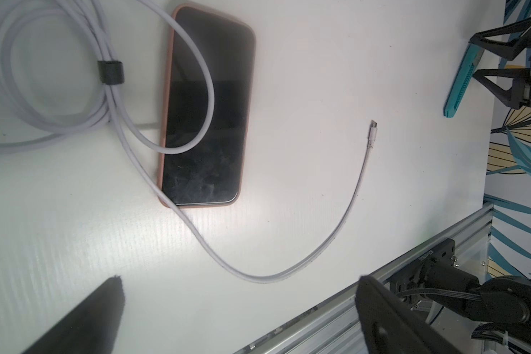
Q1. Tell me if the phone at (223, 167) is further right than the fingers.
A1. No

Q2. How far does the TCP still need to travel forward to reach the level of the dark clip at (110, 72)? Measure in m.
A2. 0.101 metres

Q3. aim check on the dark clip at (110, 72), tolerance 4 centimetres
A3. No

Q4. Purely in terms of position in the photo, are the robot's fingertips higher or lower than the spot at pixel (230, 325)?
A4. Higher

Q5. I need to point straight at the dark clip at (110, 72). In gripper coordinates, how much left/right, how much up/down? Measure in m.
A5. Left: 0.085 metres, up: 0.058 metres

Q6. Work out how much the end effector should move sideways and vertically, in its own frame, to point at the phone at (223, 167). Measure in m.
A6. Left: 0.014 metres, down: 0.021 metres

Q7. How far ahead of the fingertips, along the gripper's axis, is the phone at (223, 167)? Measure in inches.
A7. 4.7 inches

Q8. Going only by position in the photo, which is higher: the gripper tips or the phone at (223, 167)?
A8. The phone at (223, 167)

